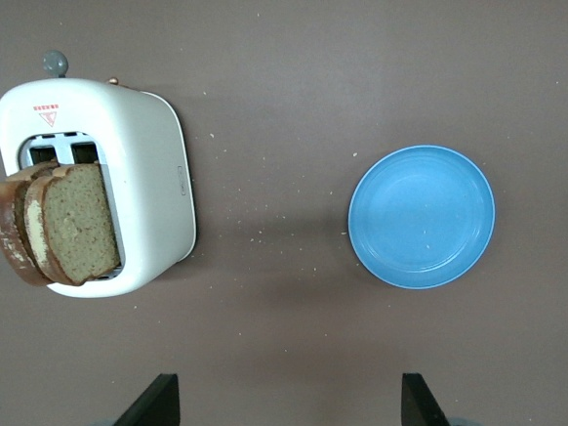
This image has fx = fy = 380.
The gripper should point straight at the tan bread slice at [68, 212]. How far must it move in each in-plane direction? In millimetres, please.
210 mm to the left / 70 mm up.

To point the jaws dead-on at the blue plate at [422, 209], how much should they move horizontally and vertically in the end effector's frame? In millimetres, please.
158 mm to the right / 71 mm up.

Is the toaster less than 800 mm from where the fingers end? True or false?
True.

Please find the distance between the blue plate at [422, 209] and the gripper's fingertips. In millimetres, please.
411 mm.

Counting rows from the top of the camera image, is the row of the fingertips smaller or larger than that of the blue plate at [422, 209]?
Larger.

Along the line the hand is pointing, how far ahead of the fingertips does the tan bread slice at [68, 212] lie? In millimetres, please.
177 mm.

